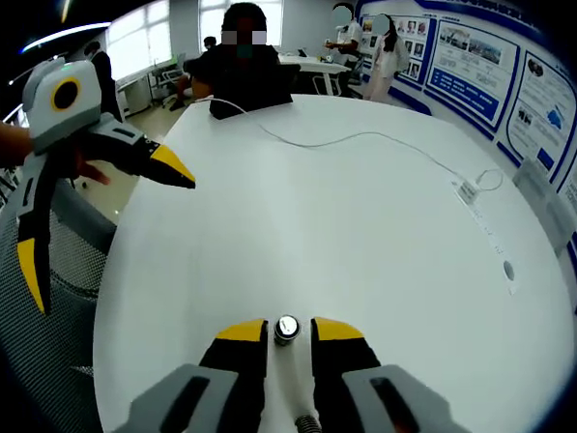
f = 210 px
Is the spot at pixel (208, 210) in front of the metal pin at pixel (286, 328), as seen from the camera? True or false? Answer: false
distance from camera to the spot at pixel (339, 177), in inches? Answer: 11.4 in
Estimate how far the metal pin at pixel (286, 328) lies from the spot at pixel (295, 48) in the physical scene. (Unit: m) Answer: 4.520 m
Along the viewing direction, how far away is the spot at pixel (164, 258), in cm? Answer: 18.7 cm
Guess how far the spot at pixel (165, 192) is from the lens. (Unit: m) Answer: 0.256 m
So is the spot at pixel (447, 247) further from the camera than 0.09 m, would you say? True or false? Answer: true
